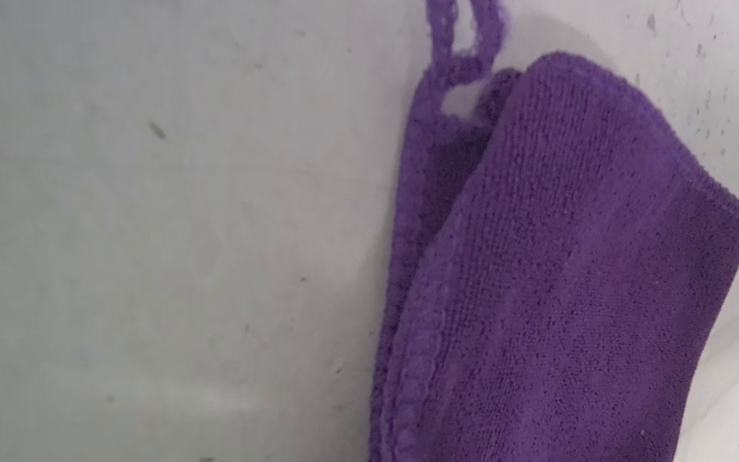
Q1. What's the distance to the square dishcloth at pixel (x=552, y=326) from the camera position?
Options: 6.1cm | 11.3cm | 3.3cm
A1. 11.3cm

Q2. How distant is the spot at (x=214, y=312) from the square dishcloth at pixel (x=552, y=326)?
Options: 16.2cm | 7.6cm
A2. 7.6cm

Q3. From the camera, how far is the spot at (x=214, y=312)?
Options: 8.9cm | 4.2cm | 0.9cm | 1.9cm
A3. 8.9cm

